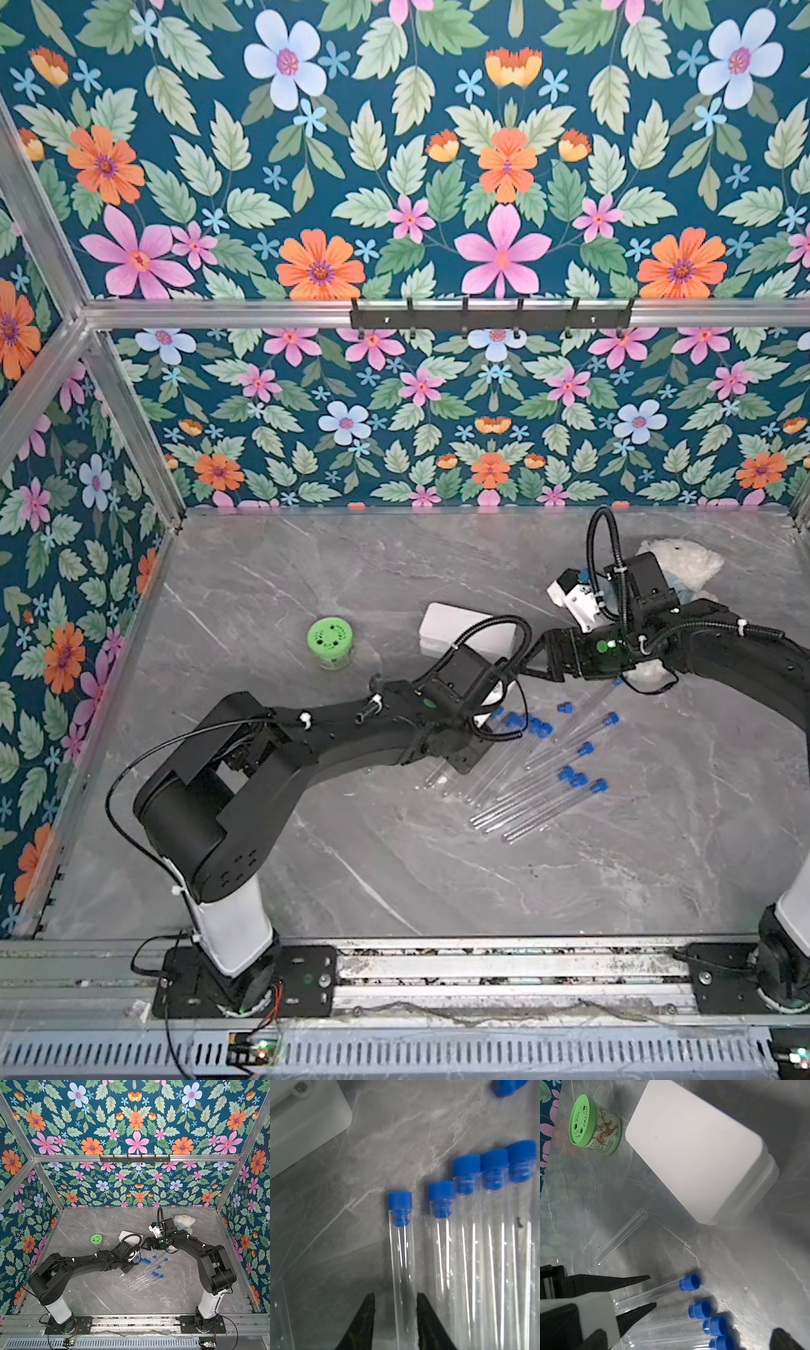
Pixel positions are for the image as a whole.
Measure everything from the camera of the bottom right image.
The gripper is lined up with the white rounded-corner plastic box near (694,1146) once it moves 1 cm right and 8 cm up.
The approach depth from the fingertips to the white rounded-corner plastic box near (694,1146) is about 9 cm.
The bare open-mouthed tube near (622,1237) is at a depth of 28 cm.
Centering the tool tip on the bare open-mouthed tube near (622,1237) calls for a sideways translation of 9 cm left.
